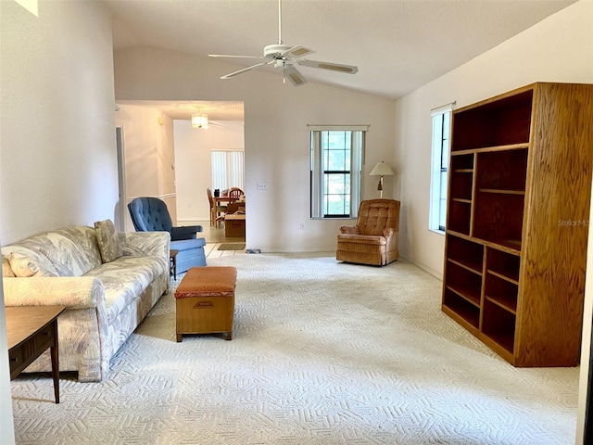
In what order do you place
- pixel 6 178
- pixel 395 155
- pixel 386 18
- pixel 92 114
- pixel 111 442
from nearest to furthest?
pixel 111 442
pixel 6 178
pixel 386 18
pixel 92 114
pixel 395 155

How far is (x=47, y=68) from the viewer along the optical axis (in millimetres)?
3436

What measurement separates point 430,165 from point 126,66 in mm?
4759

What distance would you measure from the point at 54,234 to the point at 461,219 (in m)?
3.56

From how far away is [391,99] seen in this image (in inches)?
258

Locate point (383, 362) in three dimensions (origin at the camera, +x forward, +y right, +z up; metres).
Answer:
(2.78, 0.60, -0.97)

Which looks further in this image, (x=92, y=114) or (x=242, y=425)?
(x=92, y=114)

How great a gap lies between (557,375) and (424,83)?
13.1 feet

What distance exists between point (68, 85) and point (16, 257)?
201 cm

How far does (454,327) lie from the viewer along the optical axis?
134 inches

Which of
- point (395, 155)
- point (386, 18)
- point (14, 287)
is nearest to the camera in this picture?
point (14, 287)

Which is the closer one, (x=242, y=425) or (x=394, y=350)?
(x=242, y=425)

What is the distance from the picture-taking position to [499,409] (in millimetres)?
2215

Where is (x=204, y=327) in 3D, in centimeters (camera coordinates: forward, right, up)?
(310, -72, -82)

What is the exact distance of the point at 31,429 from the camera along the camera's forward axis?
2.01 meters

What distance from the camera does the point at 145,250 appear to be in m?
4.22

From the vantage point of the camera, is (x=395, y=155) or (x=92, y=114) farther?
(x=395, y=155)

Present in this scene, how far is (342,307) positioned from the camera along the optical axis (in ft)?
12.9

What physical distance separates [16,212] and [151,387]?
174cm

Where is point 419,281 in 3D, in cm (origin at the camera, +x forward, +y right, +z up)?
(491, 152, -73)

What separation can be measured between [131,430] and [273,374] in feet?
2.98

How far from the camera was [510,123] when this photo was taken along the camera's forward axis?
3.35 metres

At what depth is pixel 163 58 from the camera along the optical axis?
20.2ft
